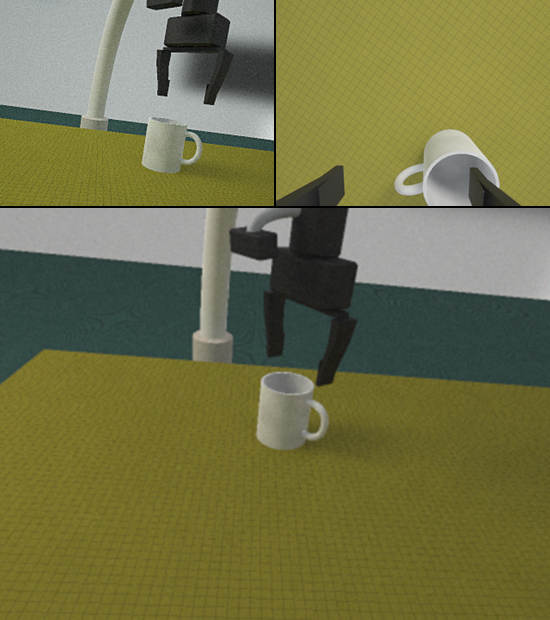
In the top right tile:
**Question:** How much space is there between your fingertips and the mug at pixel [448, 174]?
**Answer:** 15.2 centimetres

